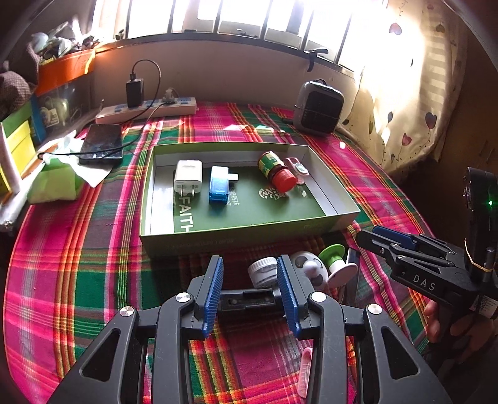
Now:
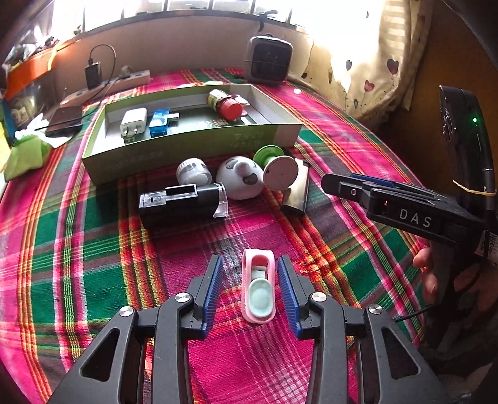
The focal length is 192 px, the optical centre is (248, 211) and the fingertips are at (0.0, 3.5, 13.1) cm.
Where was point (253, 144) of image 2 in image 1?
[315, 230]
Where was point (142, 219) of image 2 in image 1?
[219, 319]
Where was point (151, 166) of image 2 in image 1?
[216, 249]
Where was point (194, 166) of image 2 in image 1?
[270, 268]
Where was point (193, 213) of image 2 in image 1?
[266, 314]
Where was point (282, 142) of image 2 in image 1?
[339, 227]
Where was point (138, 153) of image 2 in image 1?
[206, 239]
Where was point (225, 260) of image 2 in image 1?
[289, 352]
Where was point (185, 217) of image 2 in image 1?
[258, 316]
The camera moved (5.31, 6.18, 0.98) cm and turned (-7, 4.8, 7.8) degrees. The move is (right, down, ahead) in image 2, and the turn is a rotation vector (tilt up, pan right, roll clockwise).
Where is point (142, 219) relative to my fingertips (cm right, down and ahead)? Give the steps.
In image 1: (219, 319)
Lens distortion: too large to triangulate
Estimated depth ≈ 12.3 cm
Right of the camera ≈ -7.6 cm
Down from the camera ≈ 0.6 cm
From the fingertips = (right, down, depth) - fingertips = (-7.6, 0.6, 12.3) - (0.0, 3.5, 13.1) = (-7.6, -2.9, -0.8) cm
Is that point where the fingertips would close? no
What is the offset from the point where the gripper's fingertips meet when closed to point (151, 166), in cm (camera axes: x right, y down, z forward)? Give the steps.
In image 1: (216, 249)
Lens distortion: too large to triangulate
Estimated depth ≈ 16.4 cm
Right of the camera ≈ -9.3 cm
Down from the camera ≈ -4.3 cm
From the fingertips = (right, down, depth) - fingertips = (-9.3, -4.3, 16.4) - (0.0, 3.5, 13.1) = (-9.3, -7.8, 3.3) cm
Is that point where the fingertips would close? no
